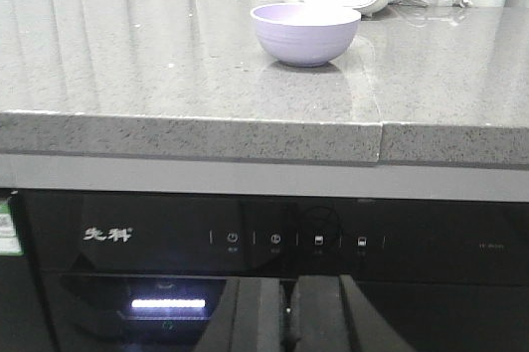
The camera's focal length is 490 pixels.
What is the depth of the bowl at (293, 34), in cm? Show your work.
True size ~ 11.4 cm
Edge pixels: (257, 34), (354, 34)
Apparent size = 354 - 257 = 97 px
Distance = focal length * true size / apparent size = 490 * 11.4 / 97 = 57.6 cm
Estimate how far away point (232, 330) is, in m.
0.09
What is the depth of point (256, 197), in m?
0.51
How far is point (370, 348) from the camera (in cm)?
8.5
